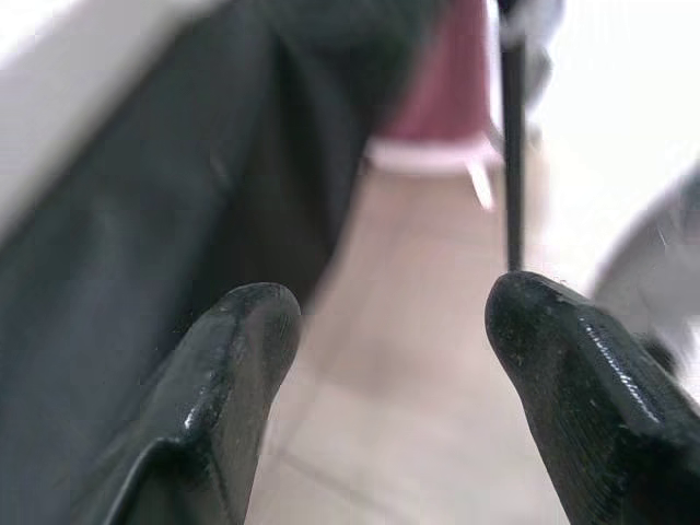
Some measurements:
Q: how far the spot at pixel <43, 284> from the spot at pixel <404, 345>
(Unit: centimeters) Format: JSON
A: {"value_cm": 81.7}
Q: Can you estimate how far the spot at pixel <403, 481> is from the spot at pixel <408, 384>? (Unit: centimeters) Format: JSON
A: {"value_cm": 16.9}
Q: If I'm looking through this camera, how far away is the spot at pixel <43, 284>? (Unit: centimeters) Format: JSON
A: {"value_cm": 10.7}
Q: distance from camera to the spot at pixel <404, 345>? (Unit: centimeters) Format: JSON
A: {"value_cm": 88.9}
Q: Estimate the distance from the camera to the spot at pixel <403, 481>. (Unit: centimeters) Format: JSON
A: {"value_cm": 77.7}
Q: For the spot at pixel <362, 479> and the spot at pixel <535, 430>, which is farther from the camera? Format: JSON
A: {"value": "spot at pixel <362, 479>"}
Q: Under 200 centimetres from the camera, the spot at pixel <408, 384>? Format: JSON
A: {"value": true}
